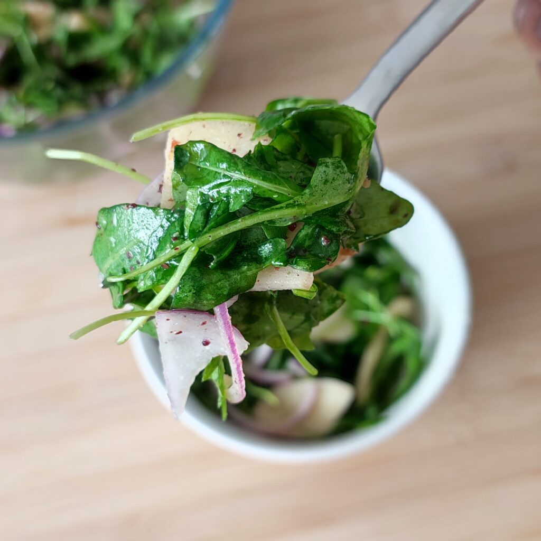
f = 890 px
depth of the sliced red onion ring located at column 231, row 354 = 24.8 centimetres
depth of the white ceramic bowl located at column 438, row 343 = 33.8 centimetres
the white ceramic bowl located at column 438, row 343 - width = 11.1 centimetres
